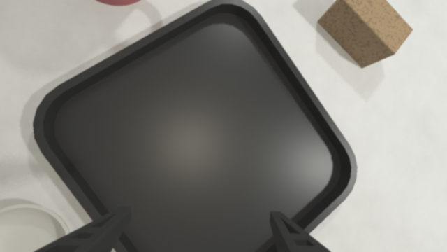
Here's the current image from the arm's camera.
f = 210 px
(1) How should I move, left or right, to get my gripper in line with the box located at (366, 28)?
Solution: right
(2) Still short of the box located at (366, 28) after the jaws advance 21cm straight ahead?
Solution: no
